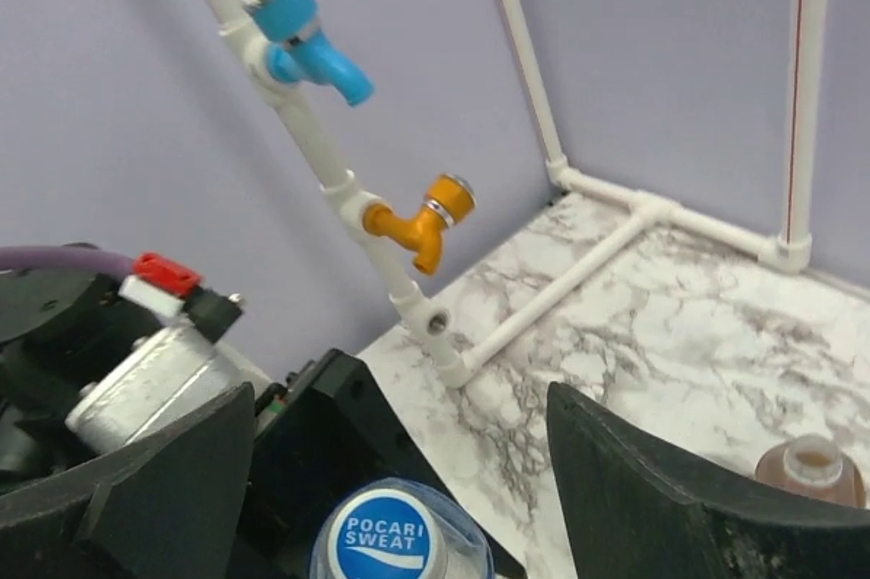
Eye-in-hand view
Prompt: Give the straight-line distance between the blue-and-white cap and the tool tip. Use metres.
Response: Approximately 0.042 meters

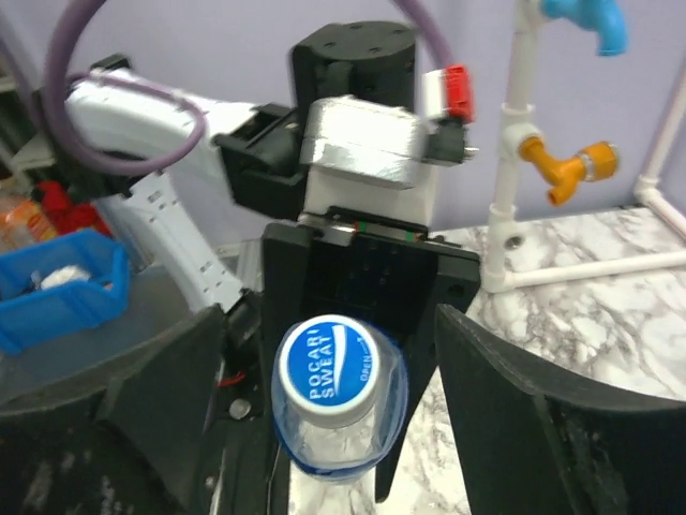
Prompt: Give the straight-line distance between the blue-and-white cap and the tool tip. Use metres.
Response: Approximately 0.027 meters

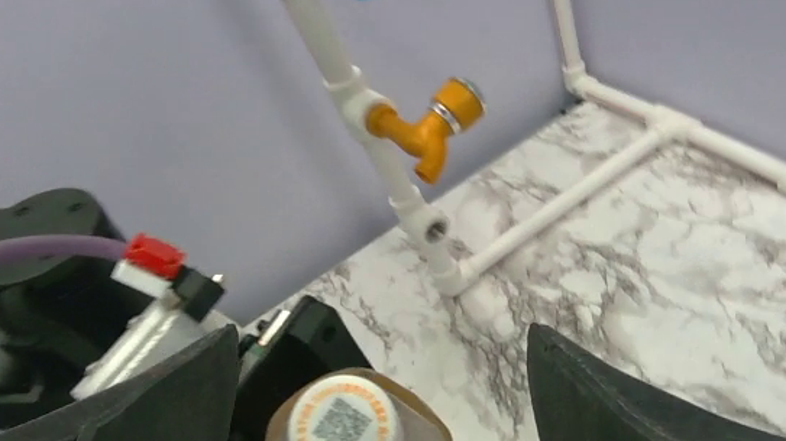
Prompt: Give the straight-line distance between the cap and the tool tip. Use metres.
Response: Approximately 0.024 meters

